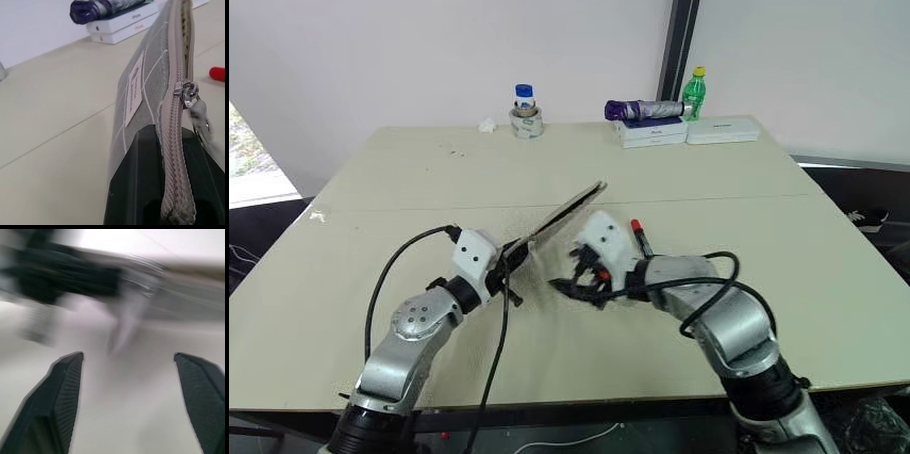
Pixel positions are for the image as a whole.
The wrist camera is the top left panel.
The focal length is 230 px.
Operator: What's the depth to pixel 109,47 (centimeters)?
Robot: 51.6 centimeters
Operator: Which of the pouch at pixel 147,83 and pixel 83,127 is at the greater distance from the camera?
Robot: Pixel 83,127
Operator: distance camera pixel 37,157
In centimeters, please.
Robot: 25.5 centimeters
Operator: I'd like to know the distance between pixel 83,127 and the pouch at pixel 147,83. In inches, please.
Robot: 6.7 inches
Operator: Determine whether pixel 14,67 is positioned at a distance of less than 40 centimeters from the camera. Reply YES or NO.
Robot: NO
